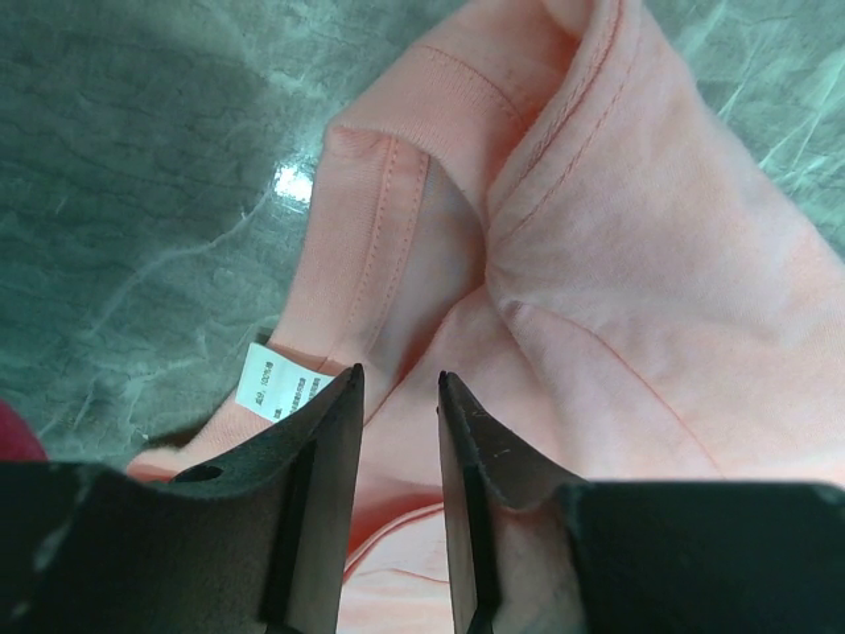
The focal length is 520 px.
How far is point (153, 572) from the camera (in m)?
0.041
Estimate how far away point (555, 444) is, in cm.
18.3
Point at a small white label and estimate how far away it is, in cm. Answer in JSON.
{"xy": [277, 386], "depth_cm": 16.8}
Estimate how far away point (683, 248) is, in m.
0.134
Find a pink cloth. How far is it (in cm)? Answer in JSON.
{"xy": [541, 225], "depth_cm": 13.1}
